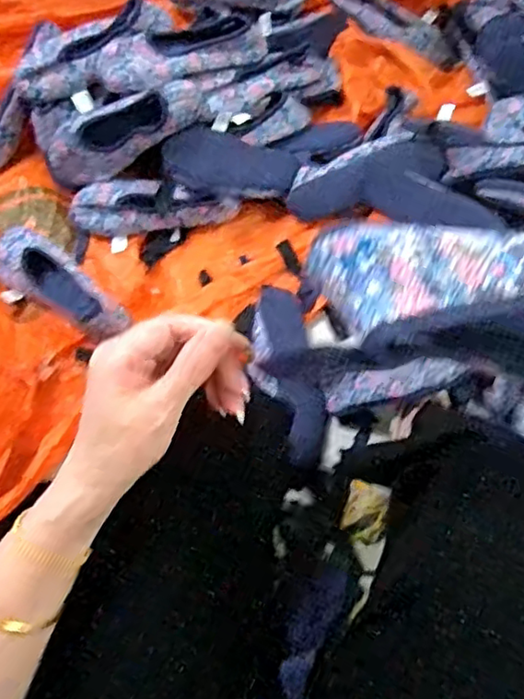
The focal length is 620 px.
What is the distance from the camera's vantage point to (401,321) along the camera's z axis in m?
0.287

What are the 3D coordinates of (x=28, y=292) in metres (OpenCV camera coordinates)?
(-0.361, -0.089, 0.965)

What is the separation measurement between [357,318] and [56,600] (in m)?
0.250

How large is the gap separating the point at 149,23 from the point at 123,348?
79.1 cm

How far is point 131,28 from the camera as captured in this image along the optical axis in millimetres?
921

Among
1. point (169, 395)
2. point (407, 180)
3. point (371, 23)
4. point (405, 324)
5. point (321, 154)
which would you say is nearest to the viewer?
point (405, 324)

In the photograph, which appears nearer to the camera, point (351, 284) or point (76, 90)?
point (351, 284)

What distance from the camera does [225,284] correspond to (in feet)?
3.068

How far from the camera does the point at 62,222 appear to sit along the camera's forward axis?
0.999 metres

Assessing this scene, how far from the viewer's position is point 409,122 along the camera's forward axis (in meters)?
1.025

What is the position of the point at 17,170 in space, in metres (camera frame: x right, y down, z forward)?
(-0.401, -0.295, 1.015)

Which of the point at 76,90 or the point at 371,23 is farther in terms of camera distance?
the point at 371,23

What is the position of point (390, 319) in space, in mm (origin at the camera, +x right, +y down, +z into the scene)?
(60, -14, 286)

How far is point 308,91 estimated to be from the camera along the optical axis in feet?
3.415

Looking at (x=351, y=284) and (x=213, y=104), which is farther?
(x=213, y=104)

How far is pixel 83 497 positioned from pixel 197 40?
0.785 meters

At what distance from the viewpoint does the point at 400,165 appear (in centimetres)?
91.6

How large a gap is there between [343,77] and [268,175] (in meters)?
0.253

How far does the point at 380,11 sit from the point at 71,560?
44.26 inches

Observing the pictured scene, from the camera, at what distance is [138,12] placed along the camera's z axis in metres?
0.922

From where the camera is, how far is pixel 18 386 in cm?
84.7

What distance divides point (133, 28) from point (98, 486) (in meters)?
0.810

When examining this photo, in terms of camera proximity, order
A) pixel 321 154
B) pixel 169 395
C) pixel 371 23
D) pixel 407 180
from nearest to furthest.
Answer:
pixel 169 395
pixel 407 180
pixel 321 154
pixel 371 23
